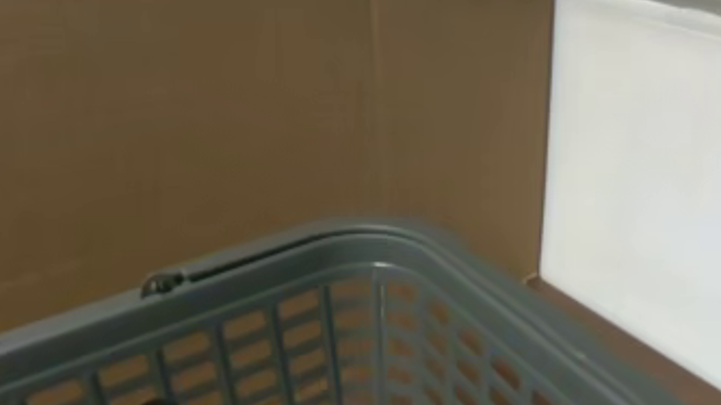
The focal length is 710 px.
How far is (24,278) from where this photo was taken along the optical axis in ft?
1.781

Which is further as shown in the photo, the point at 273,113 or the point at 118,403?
the point at 273,113

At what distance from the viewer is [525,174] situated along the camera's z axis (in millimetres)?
788

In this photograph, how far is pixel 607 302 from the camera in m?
0.781

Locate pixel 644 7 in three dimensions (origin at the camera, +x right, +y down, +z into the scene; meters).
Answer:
(0.269, -0.186, 0.635)

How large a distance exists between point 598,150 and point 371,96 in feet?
0.859

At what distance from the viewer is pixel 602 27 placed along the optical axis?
2.222 ft

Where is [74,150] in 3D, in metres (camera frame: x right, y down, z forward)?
(-0.198, -0.037, 0.527)

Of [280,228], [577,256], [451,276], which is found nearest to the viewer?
[451,276]

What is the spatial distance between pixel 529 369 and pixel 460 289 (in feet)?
0.230

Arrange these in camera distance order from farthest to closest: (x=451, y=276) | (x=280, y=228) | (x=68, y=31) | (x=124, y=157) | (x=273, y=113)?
1. (x=280, y=228)
2. (x=273, y=113)
3. (x=124, y=157)
4. (x=68, y=31)
5. (x=451, y=276)

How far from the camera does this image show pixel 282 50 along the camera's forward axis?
578 millimetres

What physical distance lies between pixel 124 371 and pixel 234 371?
0.214ft

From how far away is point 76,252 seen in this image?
55.5 centimetres

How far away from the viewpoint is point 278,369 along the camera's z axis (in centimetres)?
47.1

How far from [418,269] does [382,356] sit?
7.9cm

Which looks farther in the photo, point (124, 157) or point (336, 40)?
point (336, 40)

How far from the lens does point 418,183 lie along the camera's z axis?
709mm

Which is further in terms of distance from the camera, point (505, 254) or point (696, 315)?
point (505, 254)

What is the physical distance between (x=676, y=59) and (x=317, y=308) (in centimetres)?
40.4

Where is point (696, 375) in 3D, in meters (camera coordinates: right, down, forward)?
(0.350, 0.182, 0.694)

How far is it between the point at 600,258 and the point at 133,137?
1.656 ft

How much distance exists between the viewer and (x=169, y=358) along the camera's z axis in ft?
1.443
